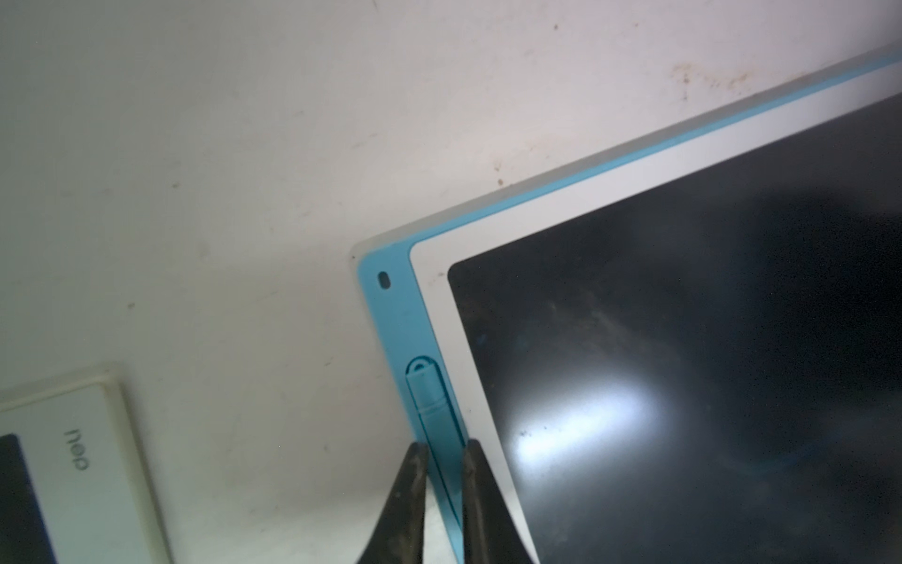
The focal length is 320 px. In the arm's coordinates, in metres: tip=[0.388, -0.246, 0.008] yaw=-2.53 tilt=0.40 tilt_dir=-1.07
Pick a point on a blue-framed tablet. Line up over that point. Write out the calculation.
Blue-framed tablet: at (640, 320)
Spot straight below the gripper: (446, 456)
Gap right in the picture ≈ 0.059 m
Gap up in the picture ≈ 0.038 m
Picture right, in the arm's axes = (cos(yaw), sin(yaw)) = (cos(-2.53), sin(-2.53)) = (-0.819, -0.574)
Picture up, in the arm's axes = (-sin(yaw), cos(yaw)) = (0.574, -0.819)
Move = gap right · picture right + gap up · picture up = 0.059 · (-0.819, -0.574) + 0.038 · (0.574, -0.819) = (-0.027, -0.065) m
Target = tip + move = (0.388, -0.246) + (-0.027, -0.065) = (0.361, -0.311) m
Length of the move = √((-0.027)² + (-0.065)²) = 0.070 m
Lined up already (within 0.02 m)? 0.070 ≥ 0.02, so no
